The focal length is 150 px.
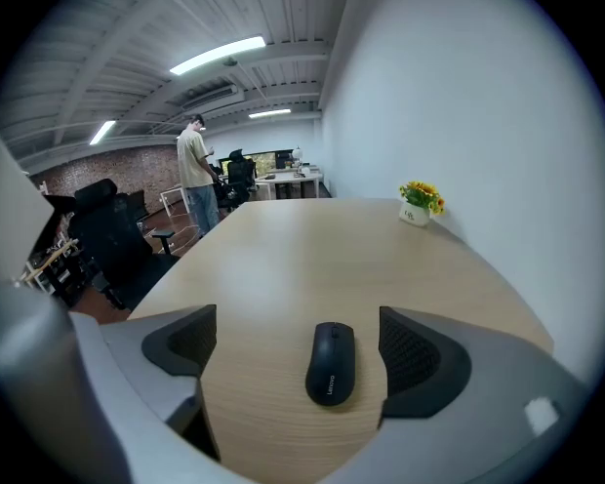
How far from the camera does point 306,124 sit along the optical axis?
4.25 meters

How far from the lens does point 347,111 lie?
4.905 ft

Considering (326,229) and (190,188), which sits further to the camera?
(190,188)

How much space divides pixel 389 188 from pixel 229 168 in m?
2.40

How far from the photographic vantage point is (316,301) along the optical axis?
0.27m

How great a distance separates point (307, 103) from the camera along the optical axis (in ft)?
13.01

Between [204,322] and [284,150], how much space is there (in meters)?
5.59

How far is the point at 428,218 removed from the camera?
0.49m

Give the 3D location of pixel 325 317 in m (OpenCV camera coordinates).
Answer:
(0.040, 0.132, 0.240)

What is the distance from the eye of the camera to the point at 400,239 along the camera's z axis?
0.44 m

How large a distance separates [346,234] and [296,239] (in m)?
0.17

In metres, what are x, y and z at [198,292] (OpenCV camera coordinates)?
(-0.239, 0.117, 0.289)

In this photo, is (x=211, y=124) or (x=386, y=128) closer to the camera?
(x=386, y=128)

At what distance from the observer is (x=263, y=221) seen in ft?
2.00

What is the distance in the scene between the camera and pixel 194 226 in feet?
8.37

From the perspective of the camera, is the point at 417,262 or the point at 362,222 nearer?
the point at 417,262

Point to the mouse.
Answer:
(330, 364)

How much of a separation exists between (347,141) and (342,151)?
0.35m
